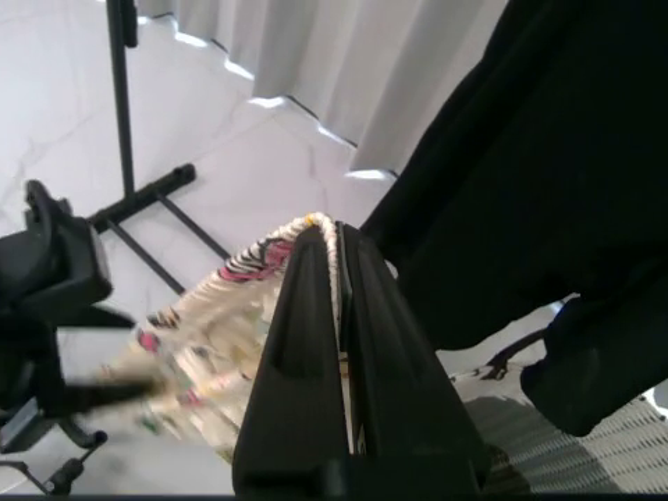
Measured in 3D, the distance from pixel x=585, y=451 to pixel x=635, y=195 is 57 cm.
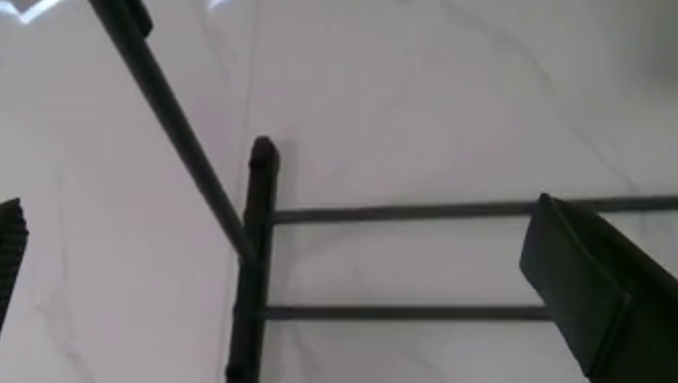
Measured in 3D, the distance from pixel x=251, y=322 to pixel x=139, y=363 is 17 cm.
